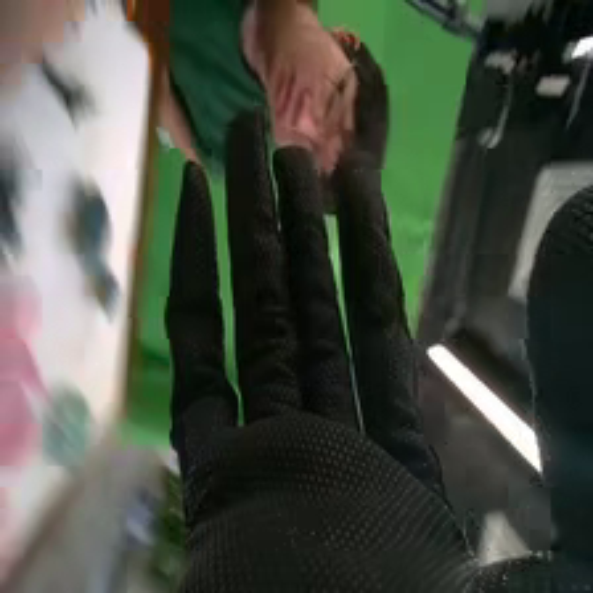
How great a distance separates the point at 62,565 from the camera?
1640mm

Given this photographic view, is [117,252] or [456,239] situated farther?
[456,239]

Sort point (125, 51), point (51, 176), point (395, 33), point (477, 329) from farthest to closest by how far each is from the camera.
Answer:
point (477, 329) → point (395, 33) → point (125, 51) → point (51, 176)

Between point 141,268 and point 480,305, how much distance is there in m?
2.79

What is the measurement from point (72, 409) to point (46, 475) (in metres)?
0.04

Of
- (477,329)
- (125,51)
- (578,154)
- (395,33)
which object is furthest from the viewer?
(477,329)

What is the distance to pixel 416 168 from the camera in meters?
1.44

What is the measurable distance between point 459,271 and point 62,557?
3.19 m

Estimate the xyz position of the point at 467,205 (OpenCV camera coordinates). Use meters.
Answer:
(1.553, -0.466, 2.754)

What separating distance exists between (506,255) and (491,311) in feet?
0.93

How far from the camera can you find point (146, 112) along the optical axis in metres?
0.41

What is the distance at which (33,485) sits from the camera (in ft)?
0.92

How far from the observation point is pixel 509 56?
1.637 feet

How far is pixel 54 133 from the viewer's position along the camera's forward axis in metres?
0.24

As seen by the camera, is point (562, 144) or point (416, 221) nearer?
point (416, 221)

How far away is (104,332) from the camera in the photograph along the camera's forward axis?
0.37m

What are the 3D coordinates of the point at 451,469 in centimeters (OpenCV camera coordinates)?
(110.7, 71.9, 216.7)

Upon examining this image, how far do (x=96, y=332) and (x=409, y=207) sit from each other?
138.9 cm

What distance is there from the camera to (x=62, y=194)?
26.4cm

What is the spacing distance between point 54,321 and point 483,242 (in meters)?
2.94

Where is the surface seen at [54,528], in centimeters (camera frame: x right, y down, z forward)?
(-26.7, 14.3, 32.3)

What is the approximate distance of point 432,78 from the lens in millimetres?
1375
